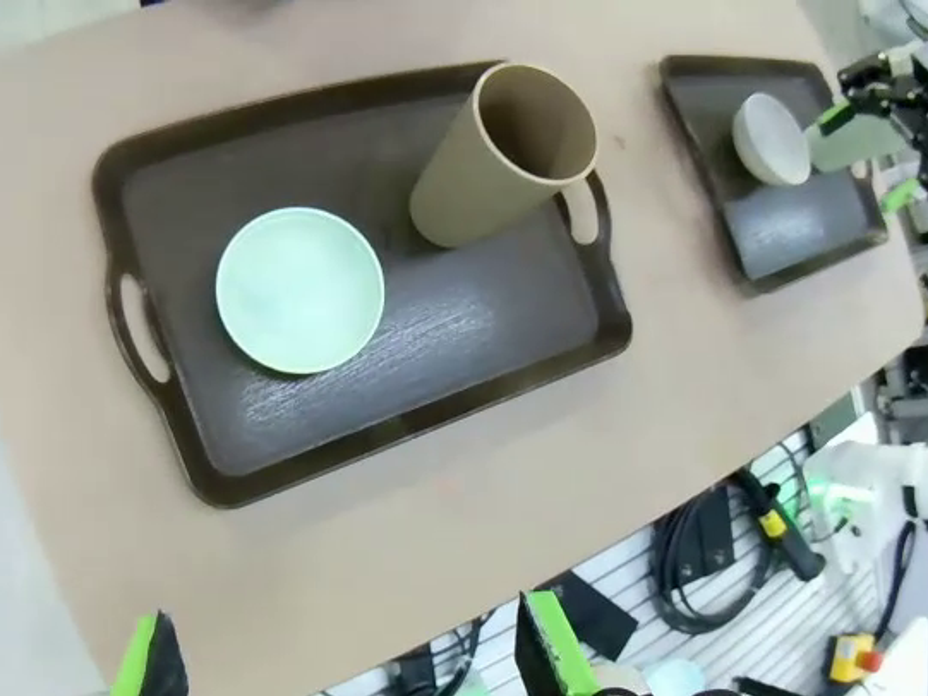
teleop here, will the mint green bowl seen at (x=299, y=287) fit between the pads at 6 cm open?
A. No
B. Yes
A

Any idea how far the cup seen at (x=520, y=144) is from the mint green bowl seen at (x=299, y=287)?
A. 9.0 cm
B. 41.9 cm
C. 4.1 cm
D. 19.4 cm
D

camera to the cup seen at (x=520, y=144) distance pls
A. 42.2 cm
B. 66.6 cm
A

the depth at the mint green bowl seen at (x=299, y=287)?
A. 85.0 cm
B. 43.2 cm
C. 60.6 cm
B

